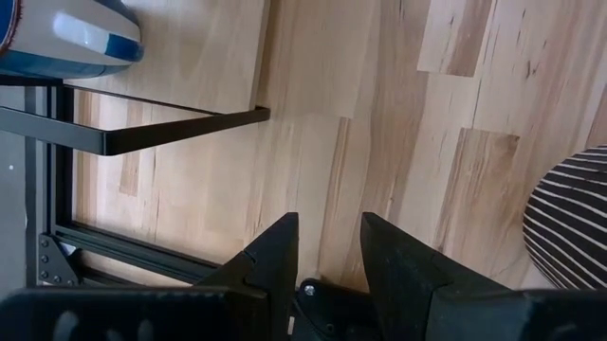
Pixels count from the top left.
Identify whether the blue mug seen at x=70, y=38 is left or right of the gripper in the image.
left
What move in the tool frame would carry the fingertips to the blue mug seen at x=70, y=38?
left: 155 millimeters, then up: 70 millimeters, then forward: 107 millimeters
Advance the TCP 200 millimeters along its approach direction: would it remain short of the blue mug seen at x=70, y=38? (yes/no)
no
